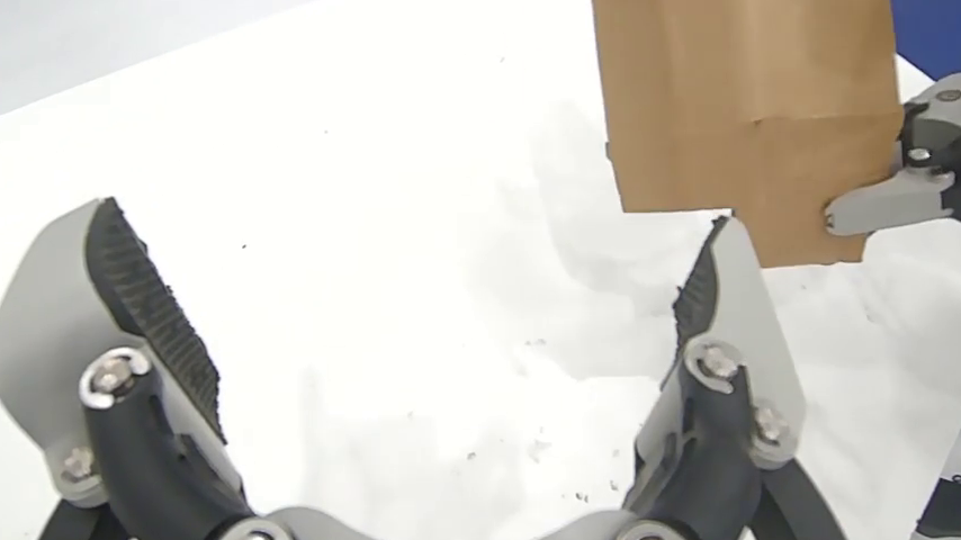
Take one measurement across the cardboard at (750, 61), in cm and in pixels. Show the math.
Real size ≈ 13.0 cm
Edges: (602, 81), (895, 42)
Apparent size = √((895 - 602)² + (81 - 42)²) = 296 px
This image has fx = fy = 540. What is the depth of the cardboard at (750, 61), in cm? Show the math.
Distance from the camera = focal length · real size / apparent size = 540 · 13.0 / 296 = 23.7 cm
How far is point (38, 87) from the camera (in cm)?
116.8
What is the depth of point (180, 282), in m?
0.325
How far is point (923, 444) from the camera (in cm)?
34.7
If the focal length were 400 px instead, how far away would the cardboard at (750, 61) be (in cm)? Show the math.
Distance from the camera = focal length · real size / apparent size = 400 · 13.0 / 296 = 17.6 cm
